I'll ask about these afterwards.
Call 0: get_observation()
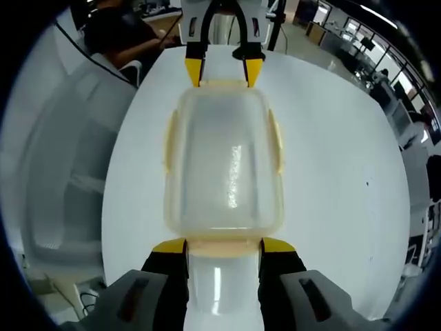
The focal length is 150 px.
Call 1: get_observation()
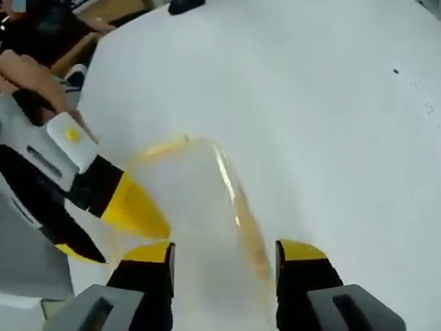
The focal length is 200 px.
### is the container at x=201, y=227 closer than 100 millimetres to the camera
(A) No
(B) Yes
(A)

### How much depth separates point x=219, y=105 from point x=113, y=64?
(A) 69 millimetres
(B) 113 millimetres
(B)

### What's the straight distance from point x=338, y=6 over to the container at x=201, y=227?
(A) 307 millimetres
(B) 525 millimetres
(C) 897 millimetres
(B)

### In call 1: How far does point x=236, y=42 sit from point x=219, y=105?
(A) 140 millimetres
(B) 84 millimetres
(A)

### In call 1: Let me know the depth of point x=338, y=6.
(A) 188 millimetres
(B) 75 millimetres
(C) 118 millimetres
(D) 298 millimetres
(D)

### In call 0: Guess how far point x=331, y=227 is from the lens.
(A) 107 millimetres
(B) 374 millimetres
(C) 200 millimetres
(C)

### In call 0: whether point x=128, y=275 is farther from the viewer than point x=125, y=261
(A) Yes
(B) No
(B)

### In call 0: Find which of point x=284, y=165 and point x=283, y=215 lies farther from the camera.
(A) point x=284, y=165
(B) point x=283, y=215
(A)

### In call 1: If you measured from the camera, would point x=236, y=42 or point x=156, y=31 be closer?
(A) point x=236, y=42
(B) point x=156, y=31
(A)

